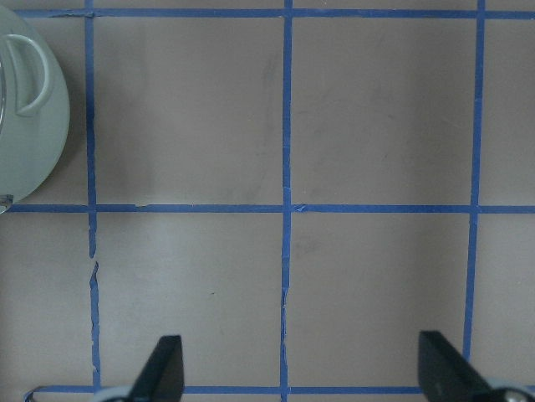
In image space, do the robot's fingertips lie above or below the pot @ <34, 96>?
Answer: The robot's fingertips appear below the pot @ <34, 96> in the image.
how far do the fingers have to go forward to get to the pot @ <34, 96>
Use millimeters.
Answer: Estimated 223 mm.
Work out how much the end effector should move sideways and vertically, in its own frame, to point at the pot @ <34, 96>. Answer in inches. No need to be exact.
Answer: It's 9 in to the left and 5 in up.
